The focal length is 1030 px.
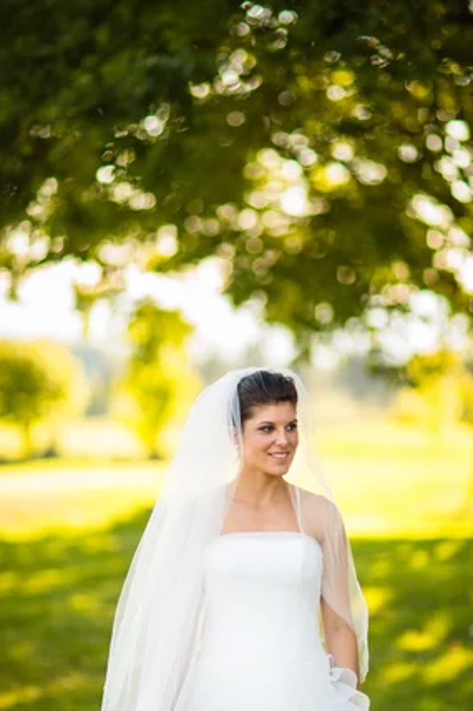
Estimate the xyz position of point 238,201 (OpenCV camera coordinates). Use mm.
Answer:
(24, -2143, 14355)

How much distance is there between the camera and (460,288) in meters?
17.1

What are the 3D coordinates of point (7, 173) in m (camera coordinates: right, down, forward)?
(-1.79, -1.42, 8.08)

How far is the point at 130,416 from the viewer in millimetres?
50167

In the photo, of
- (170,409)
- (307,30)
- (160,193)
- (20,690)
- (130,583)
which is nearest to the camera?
(130,583)

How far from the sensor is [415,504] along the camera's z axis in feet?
103

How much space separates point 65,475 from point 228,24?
34322mm

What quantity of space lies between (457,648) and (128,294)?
8.53 metres

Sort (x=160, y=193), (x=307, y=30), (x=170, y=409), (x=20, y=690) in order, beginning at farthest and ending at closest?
1. (x=170, y=409)
2. (x=20, y=690)
3. (x=160, y=193)
4. (x=307, y=30)

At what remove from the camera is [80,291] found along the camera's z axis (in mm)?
16305

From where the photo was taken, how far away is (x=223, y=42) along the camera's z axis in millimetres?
8248

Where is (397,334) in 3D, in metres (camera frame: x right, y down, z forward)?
(2.81, -0.36, 17.89)

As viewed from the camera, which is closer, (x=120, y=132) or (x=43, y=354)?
(x=120, y=132)

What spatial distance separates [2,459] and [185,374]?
10798 mm

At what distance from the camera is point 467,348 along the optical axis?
62.7 ft

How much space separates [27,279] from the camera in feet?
41.2

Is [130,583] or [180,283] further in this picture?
[180,283]

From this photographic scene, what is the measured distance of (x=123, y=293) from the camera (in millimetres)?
16899

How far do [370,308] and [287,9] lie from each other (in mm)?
10792

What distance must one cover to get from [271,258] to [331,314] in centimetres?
140

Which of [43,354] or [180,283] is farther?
[43,354]

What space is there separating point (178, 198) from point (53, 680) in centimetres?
500

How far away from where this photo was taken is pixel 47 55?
25.2 ft
